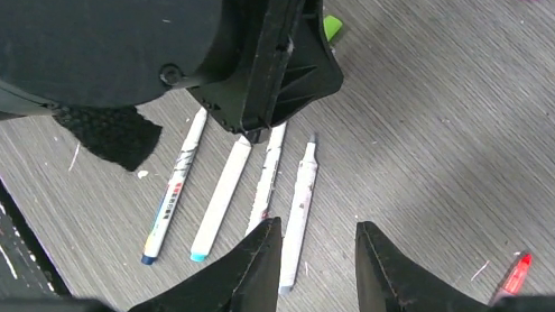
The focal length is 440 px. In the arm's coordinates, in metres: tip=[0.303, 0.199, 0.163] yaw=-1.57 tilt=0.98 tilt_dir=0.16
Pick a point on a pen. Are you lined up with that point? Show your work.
Pen: pixel (293, 239)
Where the gripper would land if lowered vertically: (374, 222)
Offset right in the picture ~ -0.056 m
Offset up in the picture ~ -0.012 m
Picture right, in the arm's axes = (cos(yaw), sin(yaw)) = (cos(-1.57), sin(-1.57)) = (0.001, -1.000)
Picture up, in the arm's axes = (-sin(yaw), cos(yaw)) = (1.000, 0.001)
Move = offset right * picture right + offset up * picture up = -0.056 * (0.001, -1.000) + (-0.012) * (1.000, 0.001) = (-0.012, 0.056) m
New position = tip + move = (0.303, 0.199) + (-0.012, 0.056) = (0.291, 0.255) m
Length of the move = sqrt((-0.012)**2 + 0.056**2) = 0.057 m
Lined up (within 0.02 m)? 0.057 >= 0.02, so no
